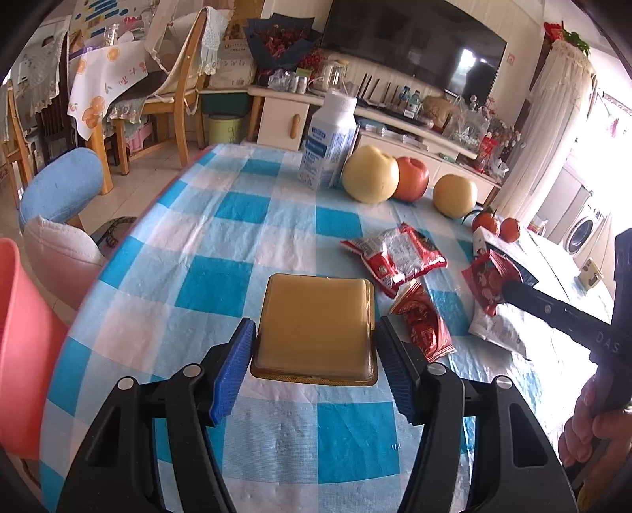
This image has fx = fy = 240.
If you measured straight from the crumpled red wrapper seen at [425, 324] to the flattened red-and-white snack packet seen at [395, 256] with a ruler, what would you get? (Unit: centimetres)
approx. 8.0 centimetres
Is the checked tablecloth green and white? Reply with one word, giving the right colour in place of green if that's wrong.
Blue
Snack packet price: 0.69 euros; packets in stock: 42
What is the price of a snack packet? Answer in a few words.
0.69 euros
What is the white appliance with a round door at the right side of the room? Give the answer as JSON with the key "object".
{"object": "washing machine"}
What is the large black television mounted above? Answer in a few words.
A cluttered counter
